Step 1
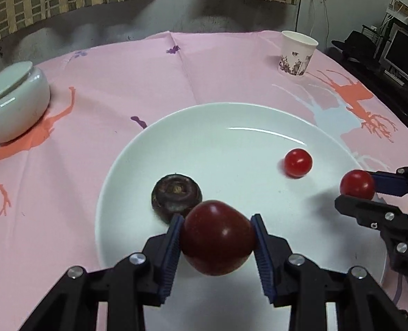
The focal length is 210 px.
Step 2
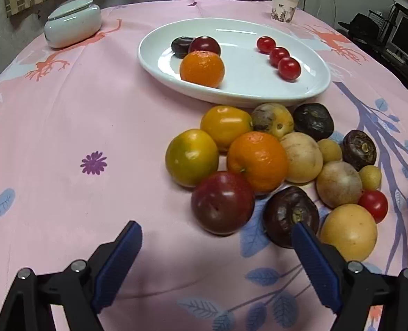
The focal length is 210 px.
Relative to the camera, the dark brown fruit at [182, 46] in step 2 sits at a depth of 252 mm.
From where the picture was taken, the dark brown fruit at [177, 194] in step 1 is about 164 mm away.
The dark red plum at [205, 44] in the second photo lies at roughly 227 mm from the camera.
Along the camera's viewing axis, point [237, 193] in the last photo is 122 mm out.
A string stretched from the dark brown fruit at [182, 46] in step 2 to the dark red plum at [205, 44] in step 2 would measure 42 mm.
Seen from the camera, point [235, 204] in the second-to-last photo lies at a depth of 187 mm.
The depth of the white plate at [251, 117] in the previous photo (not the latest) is 236 mm.
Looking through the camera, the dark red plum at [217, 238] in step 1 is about 97 mm away.
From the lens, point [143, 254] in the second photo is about 127 mm away.
